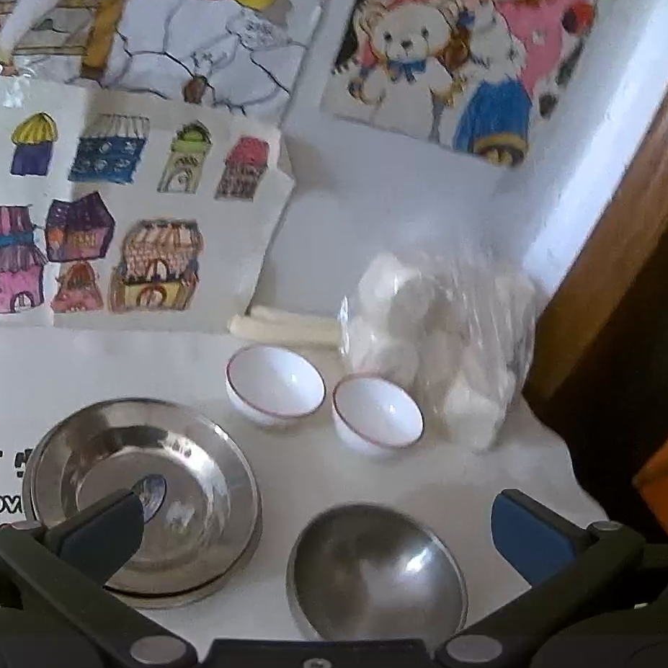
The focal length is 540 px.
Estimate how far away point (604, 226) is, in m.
0.53
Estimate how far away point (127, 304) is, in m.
0.48
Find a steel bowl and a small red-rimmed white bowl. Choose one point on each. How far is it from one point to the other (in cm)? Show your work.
Steel bowl: at (369, 572), depth ~ 35.9 cm
Small red-rimmed white bowl: at (273, 386), depth ~ 49.1 cm
Gap across the image ~ 14.8 cm
Depth gap = 49.1 - 35.9 = 13.2 cm
Total distance = sqrt(gap across the image**2 + depth gap**2) = sqrt(14.8**2 + 13.2**2) = 19.8 cm
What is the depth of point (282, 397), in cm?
49.0
